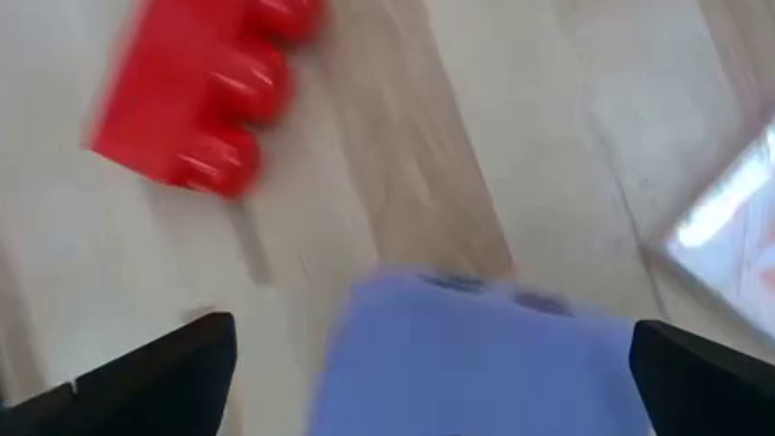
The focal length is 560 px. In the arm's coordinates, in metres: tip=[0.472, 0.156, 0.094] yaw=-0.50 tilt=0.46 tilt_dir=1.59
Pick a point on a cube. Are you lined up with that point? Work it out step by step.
Cube: pixel (469, 414)
Going straight down, the gripper lands at: (452, 325)
Gap right in the image ≈ 0.004 m
Gap up in the image ≈ -0.020 m
Image right, in the arm's axes = (cos(yaw), sin(yaw)) = (cos(-0.50), sin(-0.50)) = (0.878, -0.479)
Image up, in the arm's axes = (-sin(yaw), cos(yaw)) = (0.479, 0.878)
Move = gap right · image right + gap up · image up = 0.004 · (0.878, -0.479) + (-0.020) · (0.479, 0.878) = (-0.006, -0.019) m
Target = tip + move = (0.472, 0.156) + (-0.006, -0.019) = (0.466, 0.137) m
Length of the move = √((-0.006)² + (-0.019)²) = 0.01992 m
Lined up (within 0.02 m)? 0.01992 < 0.02, so yes
